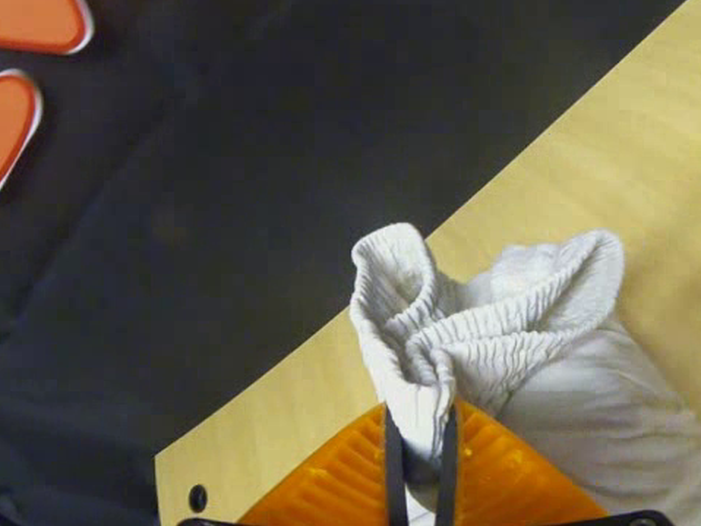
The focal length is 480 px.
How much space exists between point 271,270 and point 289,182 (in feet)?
0.402

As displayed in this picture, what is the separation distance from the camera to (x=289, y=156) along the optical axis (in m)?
0.442

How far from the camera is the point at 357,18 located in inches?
14.27

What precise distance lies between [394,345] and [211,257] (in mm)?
366

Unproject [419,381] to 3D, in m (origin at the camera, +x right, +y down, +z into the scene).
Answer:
(0.021, 0.045, 0.148)

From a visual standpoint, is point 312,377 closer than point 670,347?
No

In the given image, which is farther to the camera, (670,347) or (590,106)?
(590,106)

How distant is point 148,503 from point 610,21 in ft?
3.855

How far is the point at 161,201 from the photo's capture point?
42.9 centimetres

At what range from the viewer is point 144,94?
35.4 cm

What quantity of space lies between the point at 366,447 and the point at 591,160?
1.437ft

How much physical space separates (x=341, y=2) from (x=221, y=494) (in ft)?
2.256

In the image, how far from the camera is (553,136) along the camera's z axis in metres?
0.491

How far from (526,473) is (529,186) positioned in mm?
442

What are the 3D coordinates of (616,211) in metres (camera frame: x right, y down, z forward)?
(0.247, -0.049, 0.383)

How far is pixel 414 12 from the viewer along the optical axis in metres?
0.372

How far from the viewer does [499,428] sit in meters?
0.120

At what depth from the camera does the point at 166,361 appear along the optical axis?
57.7cm

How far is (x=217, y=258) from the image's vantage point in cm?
49.4

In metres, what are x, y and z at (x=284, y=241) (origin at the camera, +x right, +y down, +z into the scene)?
(-0.072, -0.026, 0.505)

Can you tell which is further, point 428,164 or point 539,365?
point 428,164

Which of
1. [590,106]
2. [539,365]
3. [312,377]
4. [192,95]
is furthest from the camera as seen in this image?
[312,377]

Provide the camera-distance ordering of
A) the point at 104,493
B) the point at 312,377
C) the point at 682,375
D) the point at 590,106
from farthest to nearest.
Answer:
the point at 104,493
the point at 312,377
the point at 590,106
the point at 682,375
